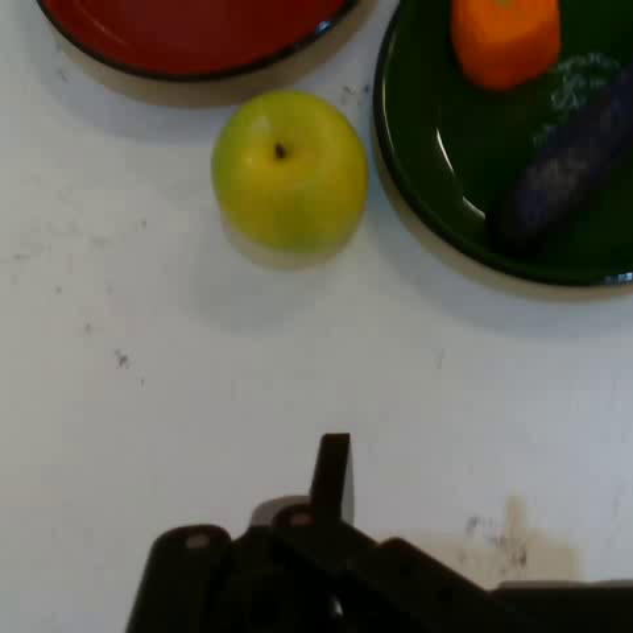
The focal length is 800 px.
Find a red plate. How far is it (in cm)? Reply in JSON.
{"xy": [177, 40], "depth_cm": 49.8}
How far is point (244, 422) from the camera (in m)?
0.448
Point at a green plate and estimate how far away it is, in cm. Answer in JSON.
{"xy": [455, 141], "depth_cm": 45.5}
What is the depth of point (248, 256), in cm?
47.0
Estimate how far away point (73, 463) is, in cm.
45.8
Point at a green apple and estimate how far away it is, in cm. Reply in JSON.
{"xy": [289, 161], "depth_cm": 40.4}
